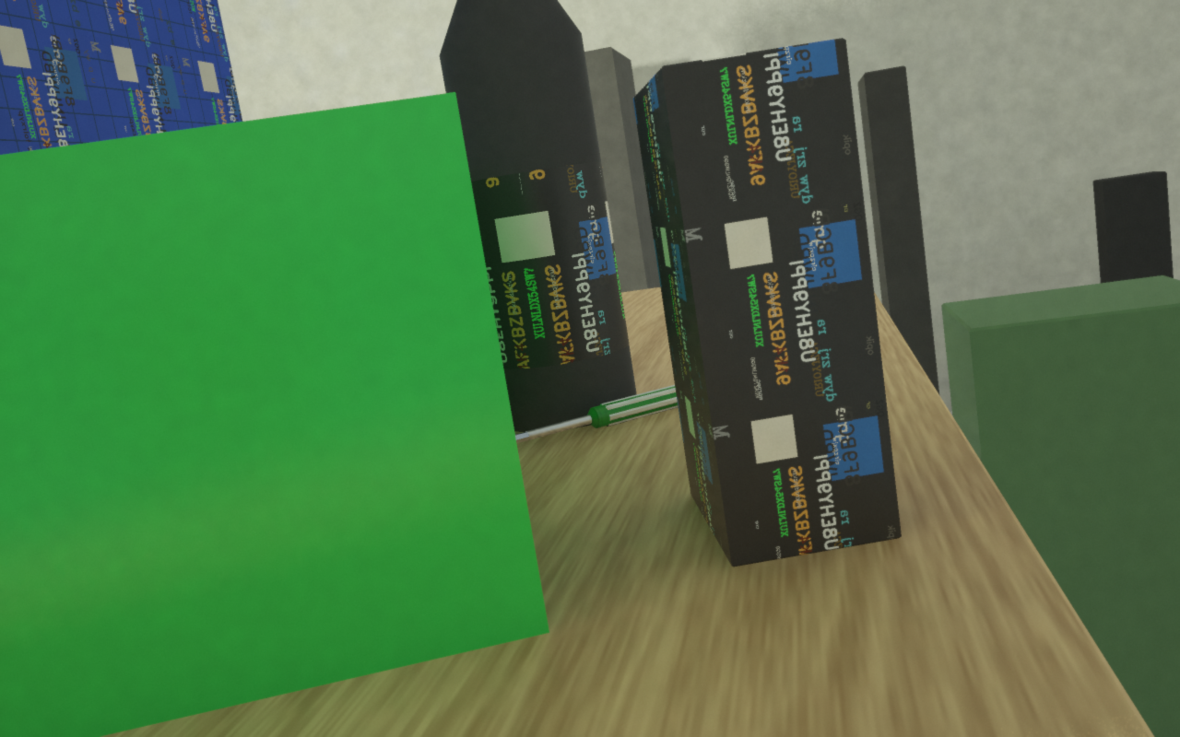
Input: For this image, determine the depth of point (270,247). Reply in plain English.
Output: The camera sees point (270,247) at a depth of 292 millimetres.
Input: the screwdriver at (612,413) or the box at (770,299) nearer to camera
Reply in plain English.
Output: Of the box at (770,299) and the screwdriver at (612,413), the one nearer the lens is the box.
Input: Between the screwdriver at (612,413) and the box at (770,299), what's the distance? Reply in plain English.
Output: The distance separating the screwdriver at (612,413) and the box at (770,299) is roughly 268 millimetres.
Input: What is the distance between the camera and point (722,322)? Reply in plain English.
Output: The picture puts point (722,322) at a depth of 340 millimetres.
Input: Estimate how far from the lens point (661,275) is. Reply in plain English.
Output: From the viewpoint of this photo, point (661,275) is 417 millimetres away.
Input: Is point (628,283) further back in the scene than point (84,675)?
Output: Yes.
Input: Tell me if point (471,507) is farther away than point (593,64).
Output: No.
